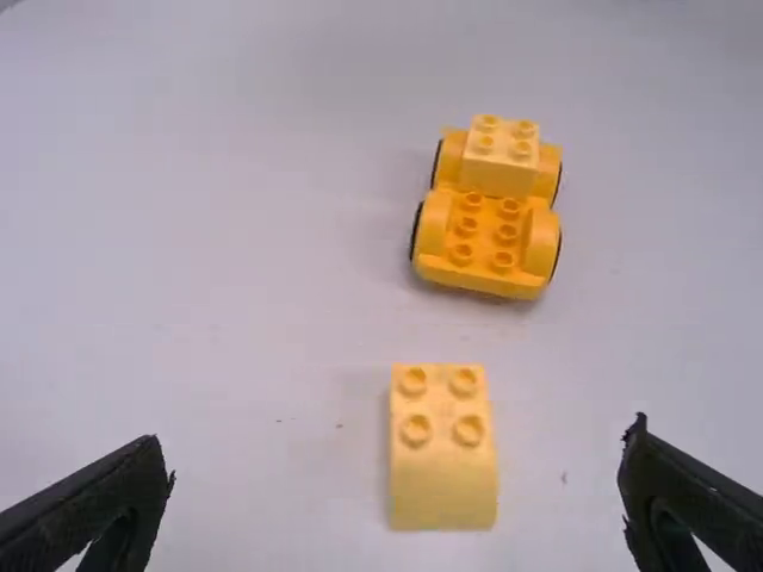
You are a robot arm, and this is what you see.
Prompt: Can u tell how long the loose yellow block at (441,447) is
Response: about 5.3 cm

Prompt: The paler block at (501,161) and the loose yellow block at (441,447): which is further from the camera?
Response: the paler block

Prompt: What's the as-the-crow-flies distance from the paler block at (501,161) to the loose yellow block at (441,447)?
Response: about 12.3 cm

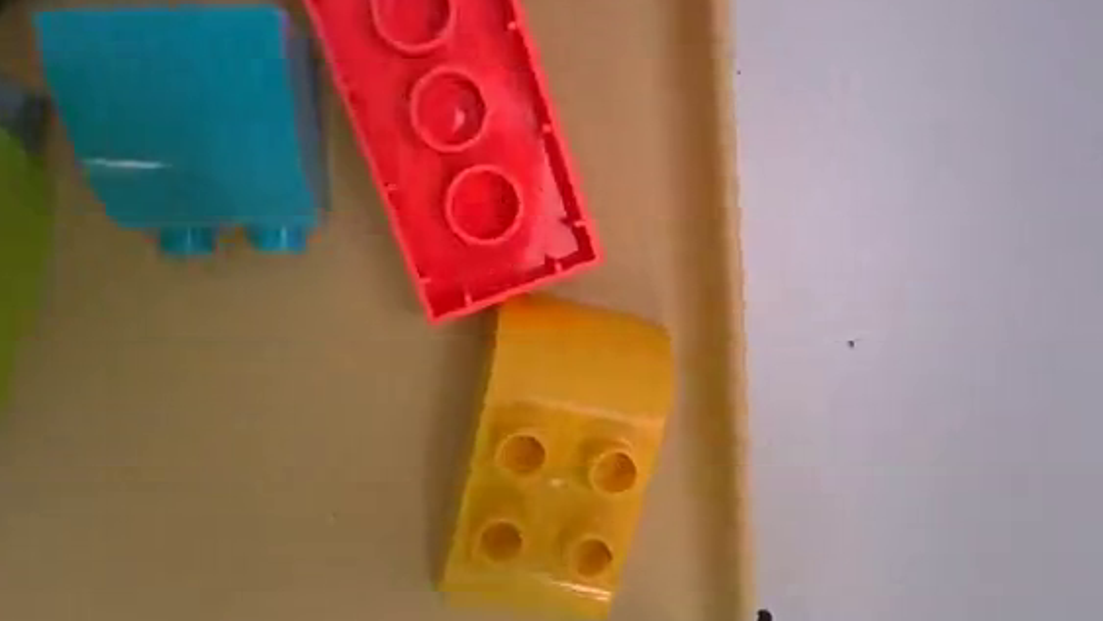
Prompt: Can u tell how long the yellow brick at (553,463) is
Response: about 5.7 cm

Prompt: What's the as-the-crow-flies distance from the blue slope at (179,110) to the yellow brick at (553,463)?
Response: about 7.8 cm

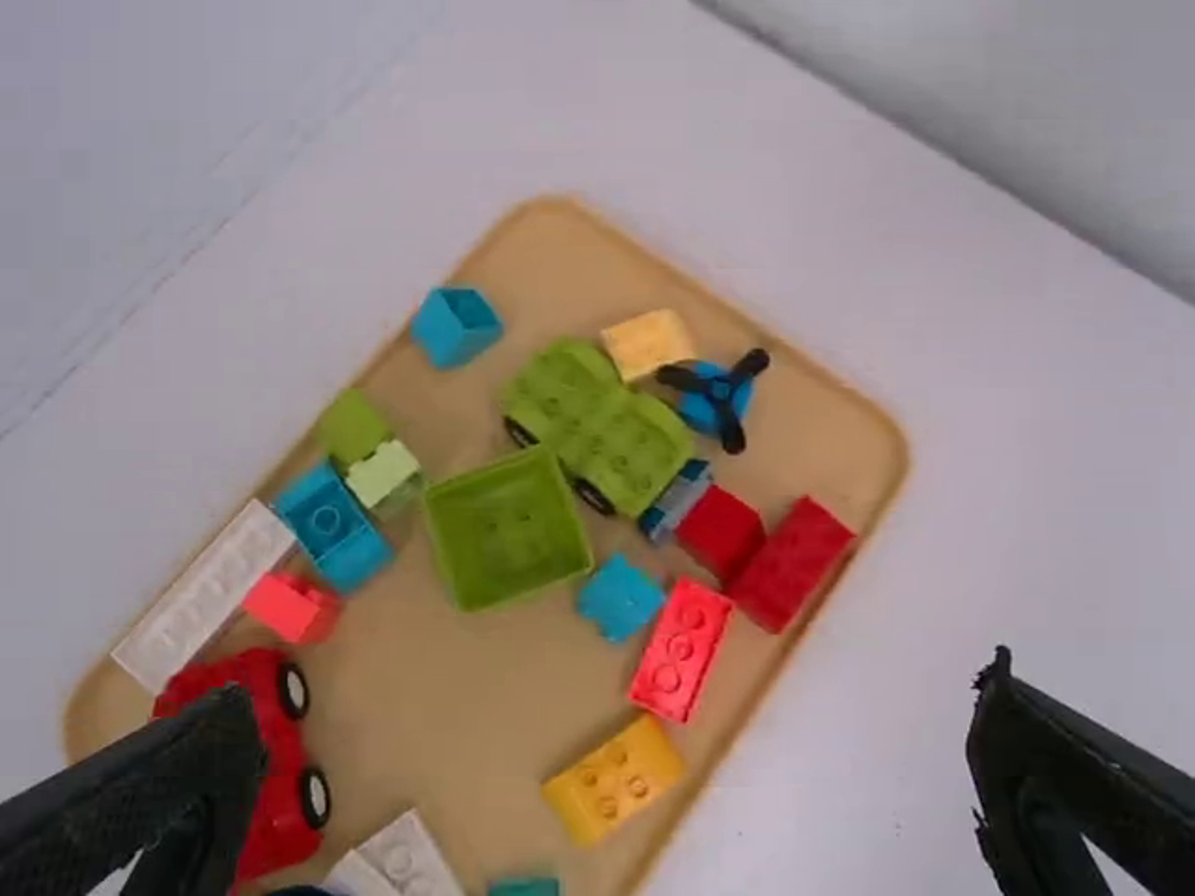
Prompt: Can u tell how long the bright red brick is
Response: about 6.4 cm

